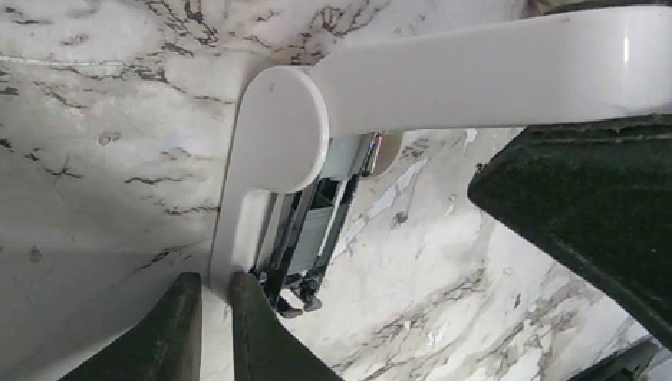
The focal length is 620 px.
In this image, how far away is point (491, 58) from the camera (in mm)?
98

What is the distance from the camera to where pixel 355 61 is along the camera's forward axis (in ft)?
0.37

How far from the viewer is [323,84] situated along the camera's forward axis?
11.9 cm

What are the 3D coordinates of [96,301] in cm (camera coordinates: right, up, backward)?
(-5.2, -2.4, -12.9)

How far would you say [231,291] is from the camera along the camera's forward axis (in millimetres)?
134

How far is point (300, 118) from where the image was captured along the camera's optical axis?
123 mm

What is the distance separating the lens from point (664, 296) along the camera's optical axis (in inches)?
3.88

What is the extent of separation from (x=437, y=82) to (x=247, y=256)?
0.212ft

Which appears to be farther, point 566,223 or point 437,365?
point 437,365

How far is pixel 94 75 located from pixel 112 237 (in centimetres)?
3.6

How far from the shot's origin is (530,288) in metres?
0.32

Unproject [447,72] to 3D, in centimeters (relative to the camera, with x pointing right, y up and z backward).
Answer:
(1.7, 1.8, -10.2)

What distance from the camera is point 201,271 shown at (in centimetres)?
14.9

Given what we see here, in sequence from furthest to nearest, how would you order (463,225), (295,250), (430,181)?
(463,225)
(430,181)
(295,250)

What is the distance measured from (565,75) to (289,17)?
2.47 inches

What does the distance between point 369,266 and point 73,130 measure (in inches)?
4.59

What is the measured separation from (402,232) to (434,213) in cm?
1.7

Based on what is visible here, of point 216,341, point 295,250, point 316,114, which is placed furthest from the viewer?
point 216,341

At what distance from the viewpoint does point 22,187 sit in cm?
10.6

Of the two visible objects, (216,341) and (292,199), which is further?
(216,341)

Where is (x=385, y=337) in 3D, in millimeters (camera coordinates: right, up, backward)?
(17, -54, -233)

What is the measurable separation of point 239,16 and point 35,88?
1.73 inches
